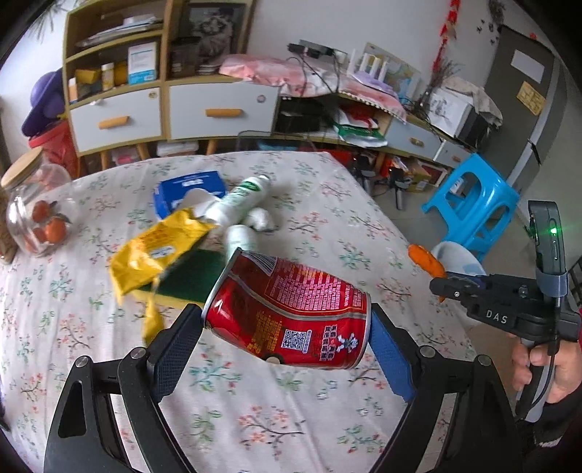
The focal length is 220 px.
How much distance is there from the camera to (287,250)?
27.0 cm

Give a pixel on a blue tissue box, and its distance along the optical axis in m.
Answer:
[189,191], 0.275 m

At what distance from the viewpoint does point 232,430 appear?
0.13m

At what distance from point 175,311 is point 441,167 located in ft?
5.41

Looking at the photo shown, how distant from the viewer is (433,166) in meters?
1.16

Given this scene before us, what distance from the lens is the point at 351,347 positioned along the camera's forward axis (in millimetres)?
89

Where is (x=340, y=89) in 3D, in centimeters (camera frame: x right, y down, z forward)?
(21.5, -59.4, 68.6)

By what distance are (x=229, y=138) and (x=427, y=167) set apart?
119.2 cm

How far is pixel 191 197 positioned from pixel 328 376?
26.5cm

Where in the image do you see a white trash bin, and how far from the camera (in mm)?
(458, 258), 391 mm

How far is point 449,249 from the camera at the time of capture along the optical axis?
15.21 inches

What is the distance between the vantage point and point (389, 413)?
15.6 cm

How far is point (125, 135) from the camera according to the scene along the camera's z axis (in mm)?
563

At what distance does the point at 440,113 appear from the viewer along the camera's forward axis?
3.122 ft

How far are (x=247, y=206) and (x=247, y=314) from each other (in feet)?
0.64

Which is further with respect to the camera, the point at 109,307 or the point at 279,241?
the point at 279,241

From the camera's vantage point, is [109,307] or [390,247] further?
[390,247]

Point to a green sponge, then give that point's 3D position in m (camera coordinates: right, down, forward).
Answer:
(189, 277), at (-0.085, 0.029, 0.186)

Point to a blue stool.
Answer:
(473, 204)

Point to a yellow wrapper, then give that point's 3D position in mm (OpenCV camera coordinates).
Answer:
(156, 251), at (-116, 6, 179)

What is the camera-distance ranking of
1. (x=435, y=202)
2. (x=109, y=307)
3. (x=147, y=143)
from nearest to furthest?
1. (x=109, y=307)
2. (x=147, y=143)
3. (x=435, y=202)

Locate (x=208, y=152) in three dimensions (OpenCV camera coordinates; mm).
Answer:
(-296, -356, 782)

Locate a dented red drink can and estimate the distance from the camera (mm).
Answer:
(291, 309), 98 mm
